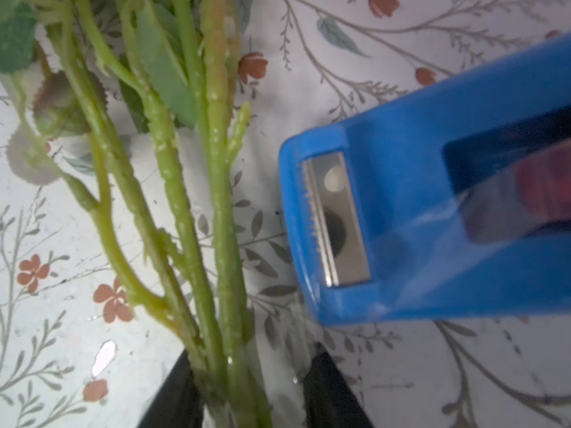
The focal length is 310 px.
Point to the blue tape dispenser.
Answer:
(485, 204)

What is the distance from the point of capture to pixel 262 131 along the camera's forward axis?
0.364 ft

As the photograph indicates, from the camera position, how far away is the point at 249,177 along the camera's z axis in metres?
0.11

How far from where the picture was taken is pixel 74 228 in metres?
0.11

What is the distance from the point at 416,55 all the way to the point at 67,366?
163 mm

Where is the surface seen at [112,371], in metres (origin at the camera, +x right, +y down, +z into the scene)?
(-0.061, 0.051, 0.106)

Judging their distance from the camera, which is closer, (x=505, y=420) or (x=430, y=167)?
(x=430, y=167)

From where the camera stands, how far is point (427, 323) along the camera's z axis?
10.5 cm

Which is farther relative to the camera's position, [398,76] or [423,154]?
[398,76]

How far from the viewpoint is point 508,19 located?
112 millimetres

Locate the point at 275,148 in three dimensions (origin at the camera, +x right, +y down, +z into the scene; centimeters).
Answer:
(-0.4, -2.3, 11.0)

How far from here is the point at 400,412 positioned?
0.10 meters

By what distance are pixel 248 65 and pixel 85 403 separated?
128 millimetres

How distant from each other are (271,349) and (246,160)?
0.06m

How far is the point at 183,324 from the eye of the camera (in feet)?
0.28

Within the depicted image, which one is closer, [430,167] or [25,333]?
[430,167]

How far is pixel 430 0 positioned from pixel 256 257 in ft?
0.36

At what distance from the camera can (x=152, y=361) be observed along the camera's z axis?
0.346 feet
